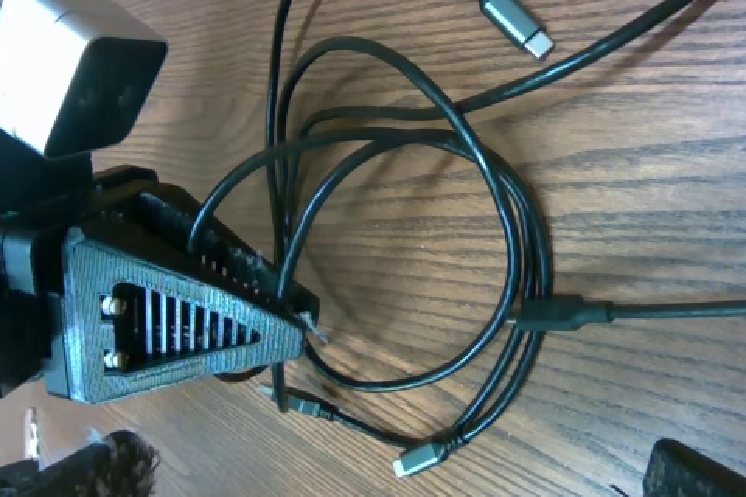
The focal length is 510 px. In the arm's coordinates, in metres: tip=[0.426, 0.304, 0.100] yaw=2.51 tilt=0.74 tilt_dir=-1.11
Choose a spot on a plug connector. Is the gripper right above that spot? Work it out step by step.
Plug connector: at (518, 25)
Spot straight below the gripper: (596, 351)
Error right in the image ≈ -0.030 m
Error up in the image ≈ 0.114 m
Image right, in the arm's axes = (cos(yaw), sin(yaw)) = (cos(2.51), sin(2.51)) = (-0.807, 0.590)
Image up, in the arm's axes = (-sin(yaw), cos(yaw)) = (-0.590, -0.807)
Move = error right × image right + error up × image up = -0.030 × (-0.807, 0.590) + 0.114 × (-0.590, -0.807) = (-0.043, -0.110) m
Target = tip + move = (0.426, 0.304) + (-0.043, -0.110) = (0.383, 0.194) m
Distance to move = √((-0.043)² + (-0.110)²) = 0.118 m
Lined up (within 0.02 m)? 0.118 ≥ 0.02, so no
